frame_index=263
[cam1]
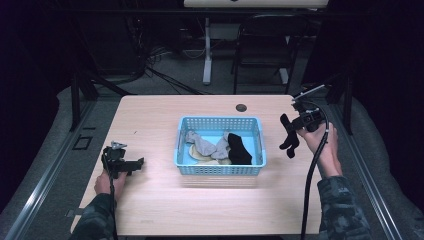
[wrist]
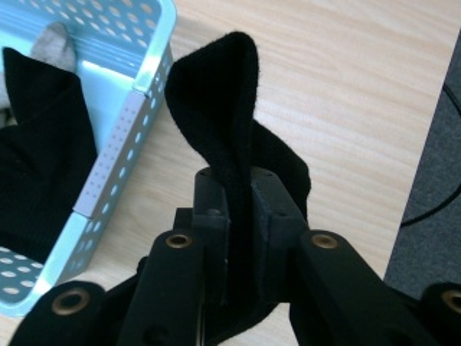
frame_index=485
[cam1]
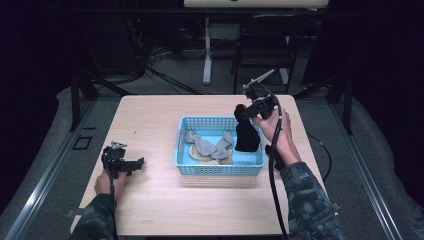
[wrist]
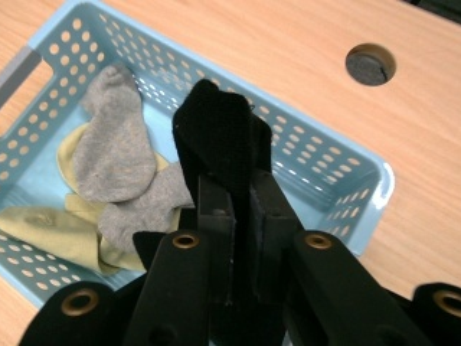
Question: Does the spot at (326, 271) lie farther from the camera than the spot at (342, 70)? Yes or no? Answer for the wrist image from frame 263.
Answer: no

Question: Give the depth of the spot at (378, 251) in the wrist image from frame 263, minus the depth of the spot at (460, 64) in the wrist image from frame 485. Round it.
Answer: -0.07 m

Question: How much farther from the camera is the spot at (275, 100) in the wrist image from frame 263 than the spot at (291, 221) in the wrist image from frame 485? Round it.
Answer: 0.19 m

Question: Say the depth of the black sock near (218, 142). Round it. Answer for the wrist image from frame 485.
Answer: roughly 0.10 m

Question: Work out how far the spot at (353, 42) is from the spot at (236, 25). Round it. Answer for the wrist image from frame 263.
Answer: roughly 0.10 m

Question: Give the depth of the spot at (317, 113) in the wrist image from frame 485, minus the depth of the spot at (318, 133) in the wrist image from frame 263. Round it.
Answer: 0.05 m

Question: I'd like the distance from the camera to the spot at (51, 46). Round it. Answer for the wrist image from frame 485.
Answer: roughly 0.25 m

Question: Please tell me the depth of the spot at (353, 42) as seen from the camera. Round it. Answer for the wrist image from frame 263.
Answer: roughly 0.28 m

